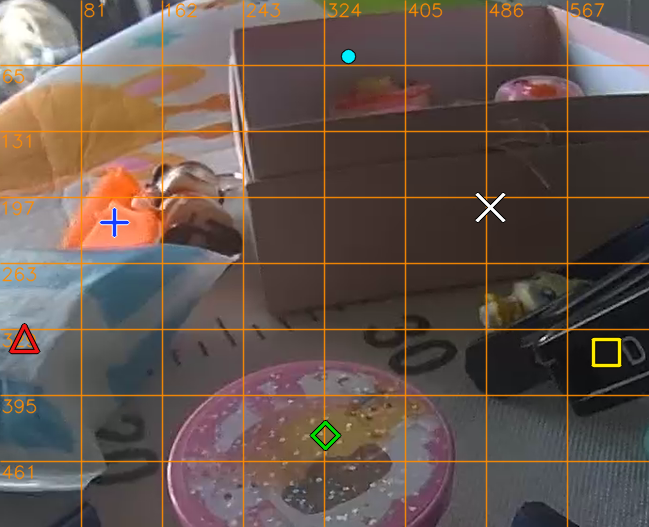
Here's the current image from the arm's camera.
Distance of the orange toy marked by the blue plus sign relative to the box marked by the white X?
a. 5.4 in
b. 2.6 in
a
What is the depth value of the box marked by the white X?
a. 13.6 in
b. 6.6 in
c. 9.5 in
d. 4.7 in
c
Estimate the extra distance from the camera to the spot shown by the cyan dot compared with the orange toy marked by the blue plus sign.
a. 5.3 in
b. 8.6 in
a
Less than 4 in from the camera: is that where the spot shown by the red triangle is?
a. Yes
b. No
b
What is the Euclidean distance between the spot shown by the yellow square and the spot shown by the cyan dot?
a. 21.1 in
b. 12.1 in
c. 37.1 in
b
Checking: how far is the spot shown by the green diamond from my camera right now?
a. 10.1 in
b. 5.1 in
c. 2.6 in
b
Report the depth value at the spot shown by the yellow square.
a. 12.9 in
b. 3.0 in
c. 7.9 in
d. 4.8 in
d
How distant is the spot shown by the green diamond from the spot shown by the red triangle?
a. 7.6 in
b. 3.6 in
b
